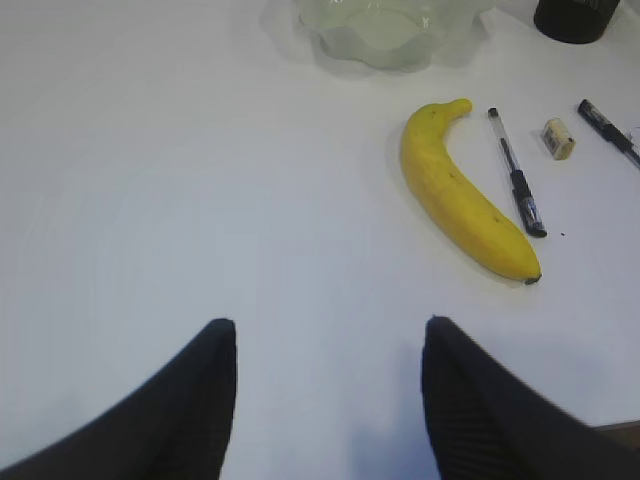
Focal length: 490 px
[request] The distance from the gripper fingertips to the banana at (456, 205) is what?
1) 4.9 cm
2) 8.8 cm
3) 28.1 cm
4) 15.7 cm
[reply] 3)
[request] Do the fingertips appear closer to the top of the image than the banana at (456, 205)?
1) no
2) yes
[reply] 1)
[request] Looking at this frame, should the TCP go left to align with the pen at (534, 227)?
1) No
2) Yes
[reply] 1)
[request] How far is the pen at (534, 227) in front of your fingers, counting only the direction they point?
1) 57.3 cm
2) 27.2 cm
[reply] 2)
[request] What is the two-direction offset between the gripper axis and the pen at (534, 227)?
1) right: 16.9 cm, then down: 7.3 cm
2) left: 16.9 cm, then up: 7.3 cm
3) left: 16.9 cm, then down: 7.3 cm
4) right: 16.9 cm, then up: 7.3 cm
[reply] 1)
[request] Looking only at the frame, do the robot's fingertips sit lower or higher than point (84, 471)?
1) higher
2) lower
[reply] 1)
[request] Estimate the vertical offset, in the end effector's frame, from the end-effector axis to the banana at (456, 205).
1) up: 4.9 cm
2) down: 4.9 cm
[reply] 2)
